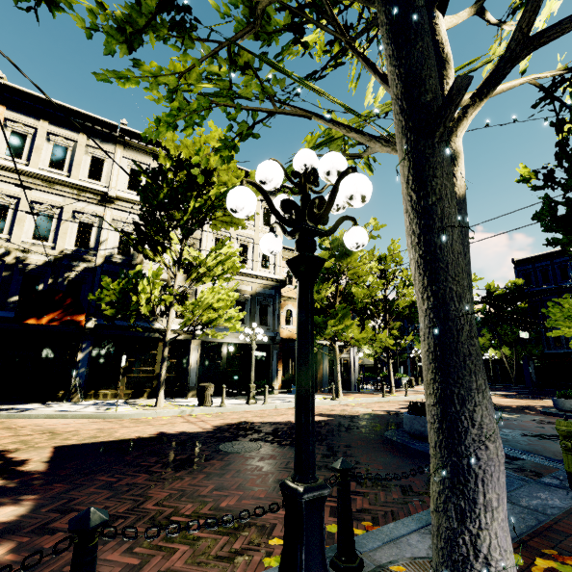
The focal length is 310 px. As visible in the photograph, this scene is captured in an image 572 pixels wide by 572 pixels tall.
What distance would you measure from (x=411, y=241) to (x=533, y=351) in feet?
121

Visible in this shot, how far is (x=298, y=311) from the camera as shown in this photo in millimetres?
2565

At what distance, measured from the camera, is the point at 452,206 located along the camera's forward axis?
2.12 metres

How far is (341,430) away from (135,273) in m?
8.64

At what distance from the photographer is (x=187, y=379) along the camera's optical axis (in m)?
16.2

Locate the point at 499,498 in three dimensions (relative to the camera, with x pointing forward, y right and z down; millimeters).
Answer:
(1926, 1355, 1350)

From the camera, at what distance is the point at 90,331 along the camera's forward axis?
47.1 ft

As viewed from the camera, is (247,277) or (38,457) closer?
(38,457)

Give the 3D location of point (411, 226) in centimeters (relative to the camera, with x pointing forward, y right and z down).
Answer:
(220, 90, -42)

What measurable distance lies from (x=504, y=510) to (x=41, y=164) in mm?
20014

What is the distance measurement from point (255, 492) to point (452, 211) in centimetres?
462

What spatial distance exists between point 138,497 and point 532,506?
527 centimetres

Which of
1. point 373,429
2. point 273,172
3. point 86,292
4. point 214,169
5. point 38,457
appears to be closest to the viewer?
point 273,172

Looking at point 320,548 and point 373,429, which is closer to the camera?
point 320,548

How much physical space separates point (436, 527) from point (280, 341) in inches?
715

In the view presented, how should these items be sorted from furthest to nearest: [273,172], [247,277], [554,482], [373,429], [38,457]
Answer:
[247,277] > [373,429] > [38,457] > [554,482] > [273,172]

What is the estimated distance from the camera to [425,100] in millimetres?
2115

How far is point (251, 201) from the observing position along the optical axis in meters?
2.40

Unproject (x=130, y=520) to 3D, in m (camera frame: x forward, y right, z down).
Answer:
(3.68, -1.87, 2.83)

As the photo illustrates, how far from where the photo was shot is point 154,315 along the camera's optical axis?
1636 cm

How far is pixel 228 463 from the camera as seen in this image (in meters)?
5.88

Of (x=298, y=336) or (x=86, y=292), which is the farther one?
(x=86, y=292)

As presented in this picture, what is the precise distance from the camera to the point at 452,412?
6.68 feet
